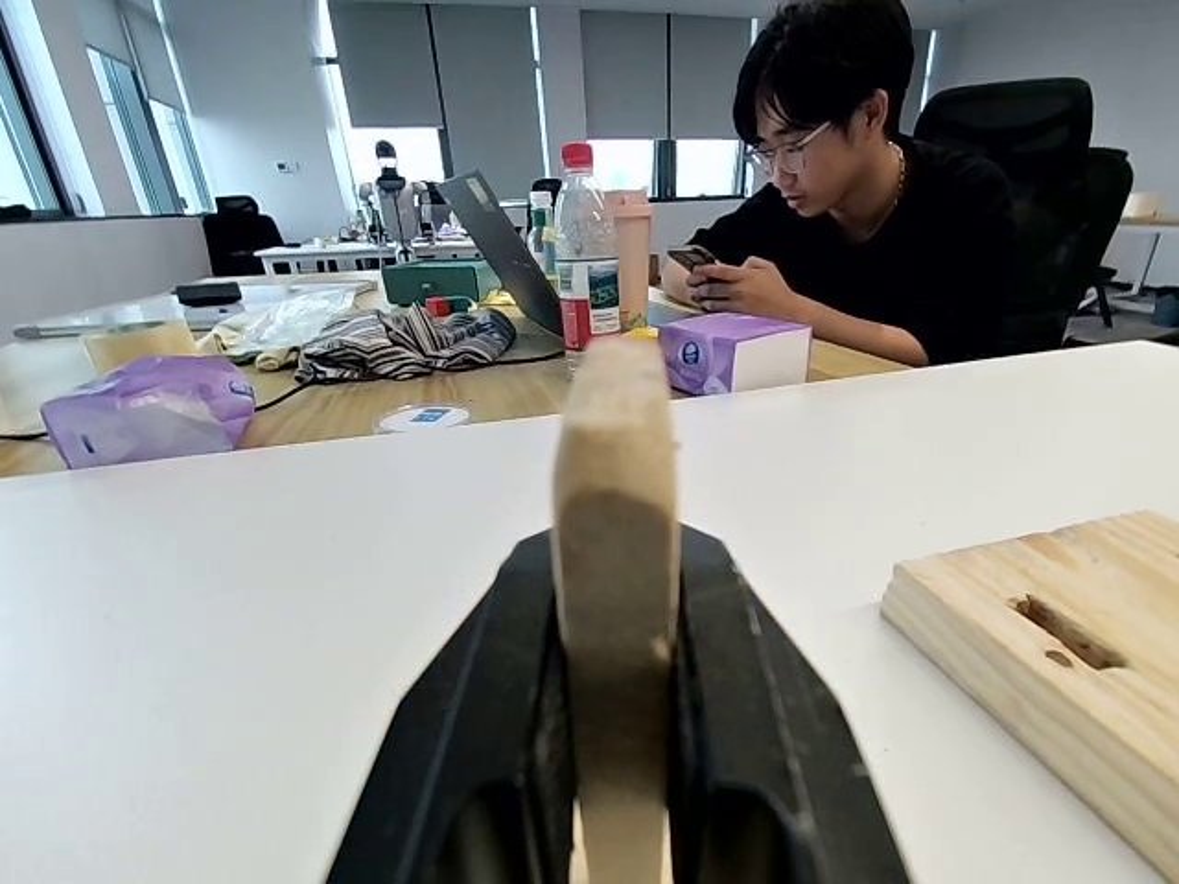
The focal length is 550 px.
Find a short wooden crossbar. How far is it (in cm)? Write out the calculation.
Location: (616, 483)
Edges: (557, 609), (677, 609)
Size in pixels = 677 − 557 = 120 px
Real size ≈ 1.3 cm
Depth = focal length × real size / size in pixels = 550 × 1.3 / 120 = 6.0 cm
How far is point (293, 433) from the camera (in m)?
0.412
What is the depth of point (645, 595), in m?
0.059
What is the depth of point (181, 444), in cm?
37.0
